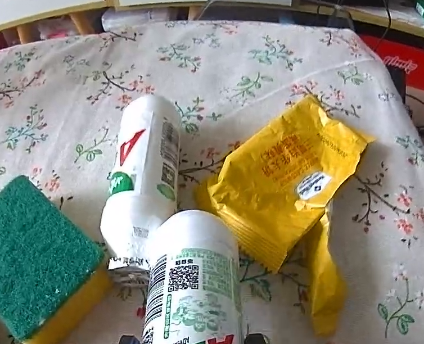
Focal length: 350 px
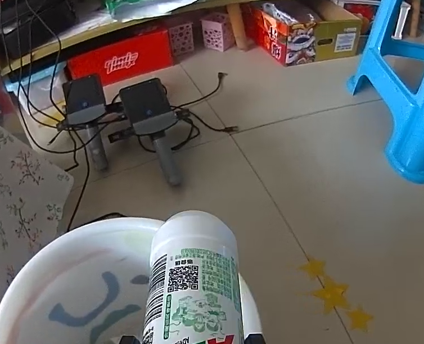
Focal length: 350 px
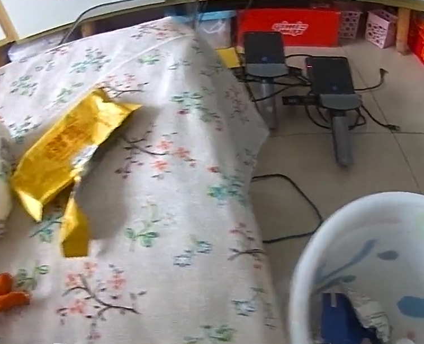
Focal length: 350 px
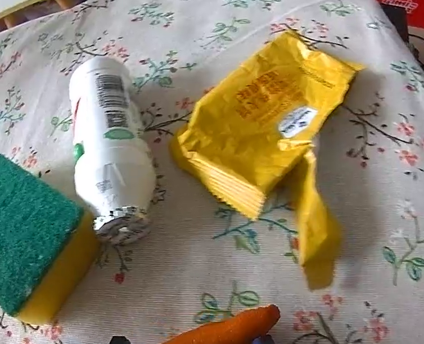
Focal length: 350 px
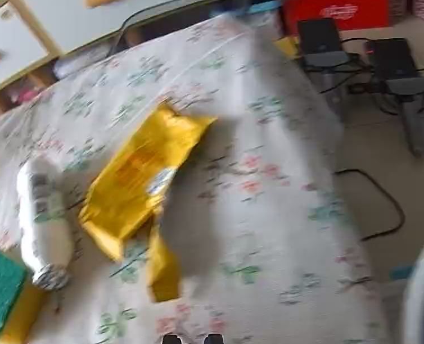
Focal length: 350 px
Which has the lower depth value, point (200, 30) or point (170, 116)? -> point (170, 116)
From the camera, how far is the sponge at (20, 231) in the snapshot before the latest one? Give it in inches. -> 5.6 inches
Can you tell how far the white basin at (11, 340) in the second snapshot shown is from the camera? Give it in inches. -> 7.8 inches
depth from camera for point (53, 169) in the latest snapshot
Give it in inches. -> 10.6 inches
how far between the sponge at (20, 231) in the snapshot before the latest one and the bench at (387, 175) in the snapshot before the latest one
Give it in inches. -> 7.1 inches
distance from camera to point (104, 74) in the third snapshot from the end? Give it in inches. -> 13.4 inches
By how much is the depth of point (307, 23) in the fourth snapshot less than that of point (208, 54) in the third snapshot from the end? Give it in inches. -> 6.4 inches
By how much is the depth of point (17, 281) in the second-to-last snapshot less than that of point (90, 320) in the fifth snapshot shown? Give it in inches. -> 2.9 inches
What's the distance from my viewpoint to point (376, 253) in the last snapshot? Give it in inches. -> 19.2 inches
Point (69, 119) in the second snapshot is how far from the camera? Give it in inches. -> 27.0 inches
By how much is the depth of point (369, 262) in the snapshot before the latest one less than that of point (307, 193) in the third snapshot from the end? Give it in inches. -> 18.9 inches
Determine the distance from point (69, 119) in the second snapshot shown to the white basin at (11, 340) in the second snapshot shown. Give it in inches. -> 22.2 inches
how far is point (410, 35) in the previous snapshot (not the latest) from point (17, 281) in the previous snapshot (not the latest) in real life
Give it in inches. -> 36.7 inches
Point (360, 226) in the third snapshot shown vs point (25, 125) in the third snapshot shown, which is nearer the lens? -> point (360, 226) in the third snapshot shown
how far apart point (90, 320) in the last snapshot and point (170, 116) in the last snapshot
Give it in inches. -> 6.4 inches
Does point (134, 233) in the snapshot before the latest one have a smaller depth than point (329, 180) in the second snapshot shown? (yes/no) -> yes
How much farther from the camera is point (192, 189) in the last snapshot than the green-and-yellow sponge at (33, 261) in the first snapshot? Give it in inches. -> 3.6 inches
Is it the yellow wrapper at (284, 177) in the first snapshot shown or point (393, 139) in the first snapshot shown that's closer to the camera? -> the yellow wrapper at (284, 177) in the first snapshot shown
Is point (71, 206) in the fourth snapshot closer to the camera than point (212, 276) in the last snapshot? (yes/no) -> yes
